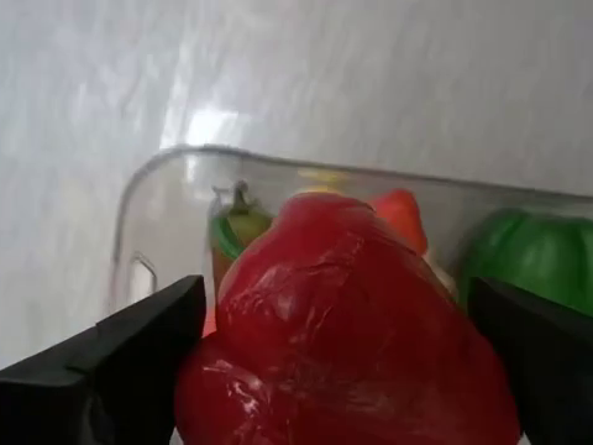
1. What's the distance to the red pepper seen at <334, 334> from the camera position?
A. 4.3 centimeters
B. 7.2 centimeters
B
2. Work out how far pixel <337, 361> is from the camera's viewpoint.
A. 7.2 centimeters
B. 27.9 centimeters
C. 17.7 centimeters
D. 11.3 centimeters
A
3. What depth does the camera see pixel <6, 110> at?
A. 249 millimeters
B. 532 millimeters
A
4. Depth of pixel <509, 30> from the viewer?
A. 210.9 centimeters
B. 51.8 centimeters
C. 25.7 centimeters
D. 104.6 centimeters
C
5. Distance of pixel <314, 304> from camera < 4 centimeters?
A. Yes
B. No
B
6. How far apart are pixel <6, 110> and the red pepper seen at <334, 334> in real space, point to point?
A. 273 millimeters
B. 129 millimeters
A
